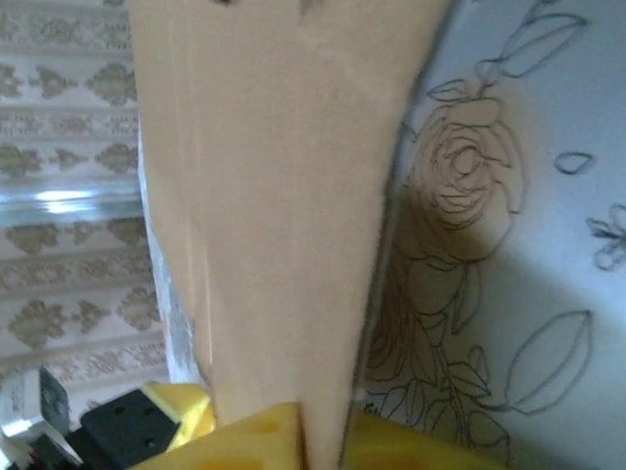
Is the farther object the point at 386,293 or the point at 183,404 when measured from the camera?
the point at 183,404

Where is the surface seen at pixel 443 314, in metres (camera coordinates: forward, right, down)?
(0.080, 0.023, 0.014)

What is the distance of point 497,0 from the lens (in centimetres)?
6.4

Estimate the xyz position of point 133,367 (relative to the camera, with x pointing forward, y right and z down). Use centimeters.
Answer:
(61.5, -24.8, 18.4)

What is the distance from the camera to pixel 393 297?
0.307 ft

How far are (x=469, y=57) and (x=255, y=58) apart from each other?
0.226 feet

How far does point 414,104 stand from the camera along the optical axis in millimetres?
78

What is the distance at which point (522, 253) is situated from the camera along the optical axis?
6.4cm

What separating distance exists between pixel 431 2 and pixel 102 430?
0.25 meters

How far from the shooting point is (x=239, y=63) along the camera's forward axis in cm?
13.6

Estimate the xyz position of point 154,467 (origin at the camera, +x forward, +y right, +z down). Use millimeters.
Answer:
(65, -24, 35)

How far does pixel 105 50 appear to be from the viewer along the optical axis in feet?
1.64

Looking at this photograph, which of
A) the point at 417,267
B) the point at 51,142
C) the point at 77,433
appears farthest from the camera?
the point at 51,142

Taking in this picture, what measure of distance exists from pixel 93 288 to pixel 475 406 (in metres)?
0.67

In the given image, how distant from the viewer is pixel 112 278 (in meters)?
0.67

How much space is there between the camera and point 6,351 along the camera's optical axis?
57.4 centimetres

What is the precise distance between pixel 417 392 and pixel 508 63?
0.06m

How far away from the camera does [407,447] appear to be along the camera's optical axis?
7.0 cm

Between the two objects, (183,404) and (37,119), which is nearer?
(183,404)

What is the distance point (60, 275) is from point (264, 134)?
631mm

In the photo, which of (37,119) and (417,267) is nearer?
(417,267)

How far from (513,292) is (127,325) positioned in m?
0.66

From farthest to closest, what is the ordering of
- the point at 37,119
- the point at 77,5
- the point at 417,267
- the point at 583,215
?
the point at 37,119
the point at 77,5
the point at 417,267
the point at 583,215
